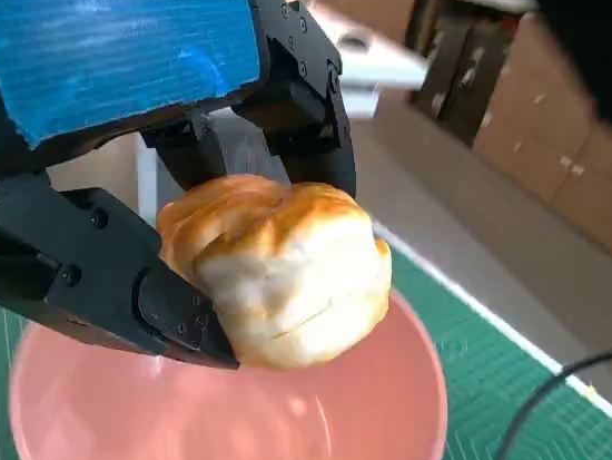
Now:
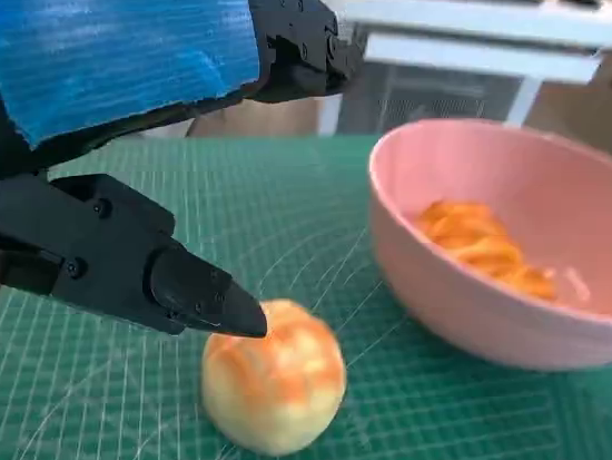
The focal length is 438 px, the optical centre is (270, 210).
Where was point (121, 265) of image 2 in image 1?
on the gripper
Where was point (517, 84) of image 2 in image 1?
hidden
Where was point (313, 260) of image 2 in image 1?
hidden
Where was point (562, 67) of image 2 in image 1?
[351, 102]
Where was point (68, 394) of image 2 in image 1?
out of view
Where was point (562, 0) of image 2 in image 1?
[342, 42]
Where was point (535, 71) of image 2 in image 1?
hidden
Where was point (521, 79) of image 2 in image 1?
hidden
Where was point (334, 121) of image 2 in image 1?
[151, 172]
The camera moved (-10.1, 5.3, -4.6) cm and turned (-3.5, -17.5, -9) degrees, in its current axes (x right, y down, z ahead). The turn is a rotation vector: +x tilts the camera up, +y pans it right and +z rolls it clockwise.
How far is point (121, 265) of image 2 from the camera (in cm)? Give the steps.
Match in image 1: it moves with the camera, so can't triangulate
Estimated depth ~ 8.7 cm
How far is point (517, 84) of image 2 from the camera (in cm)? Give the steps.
Match in image 1: hidden, so can't triangulate
Estimated depth ~ 100.2 cm
